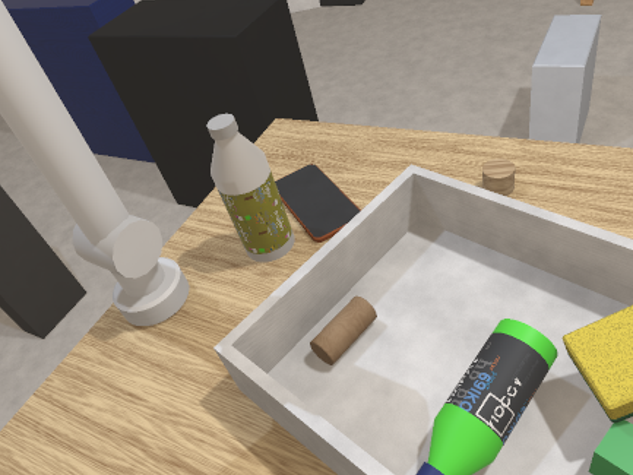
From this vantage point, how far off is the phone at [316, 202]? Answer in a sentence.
The camera is separated from the phone at [316, 202] by 70.9 cm.

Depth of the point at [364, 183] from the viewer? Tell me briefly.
The depth of the point at [364, 183] is 72.7 cm.

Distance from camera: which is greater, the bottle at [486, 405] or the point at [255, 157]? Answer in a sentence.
In this photo, of the bottle at [486, 405] and the point at [255, 157], the more distant one is the point at [255, 157].

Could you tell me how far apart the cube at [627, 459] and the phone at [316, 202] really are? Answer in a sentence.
The 3D distance between the cube at [627, 459] and the phone at [316, 202] comes to 44.6 cm.

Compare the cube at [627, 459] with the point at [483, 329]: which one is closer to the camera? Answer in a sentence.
Comparing the cube at [627, 459] with the point at [483, 329], the nearer to the camera is the cube at [627, 459].

